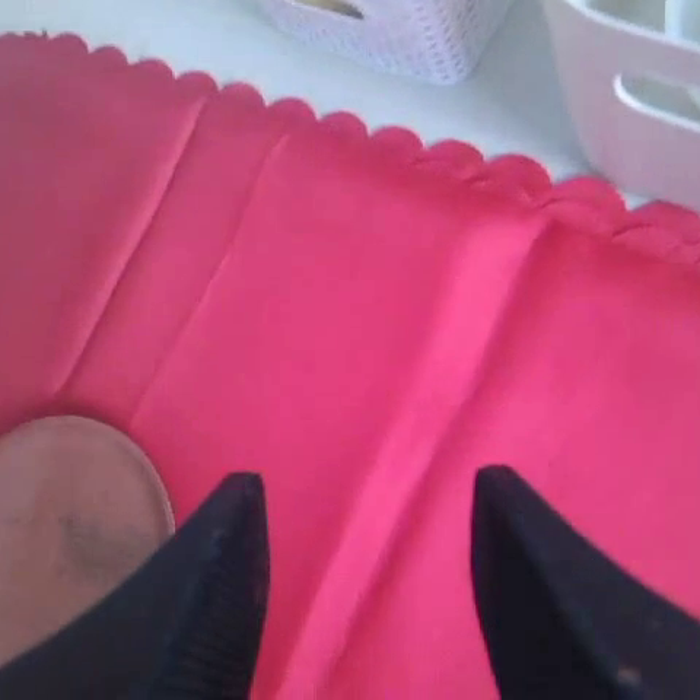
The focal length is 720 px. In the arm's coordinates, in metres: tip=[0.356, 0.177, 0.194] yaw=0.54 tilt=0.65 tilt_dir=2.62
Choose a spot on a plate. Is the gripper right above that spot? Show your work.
Plate: pixel (40, 533)
Where the gripper would land: (519, 491)
Gap right in the image ~ -0.248 m
Gap up in the image ~ -0.025 m
Image right, in the arm's axes = (cos(yaw), sin(yaw)) = (cos(0.54), sin(0.54)) = (0.858, 0.514)
Image up, in the arm's axes = (-sin(yaw), cos(yaw)) = (-0.514, 0.858)
Move = gap right * image right + gap up * image up = -0.248 * (0.858, 0.514) + (-0.025) * (-0.514, 0.858) = (-0.200, -0.149) m
New position = tip + move = (0.356, 0.177) + (-0.200, -0.149) = (0.156, 0.028) m
Length of the move = sqrt((-0.200)**2 + (-0.149)**2) = 0.249 m
Lined up (within 0.02 m)? 0.249 >= 0.02, so no
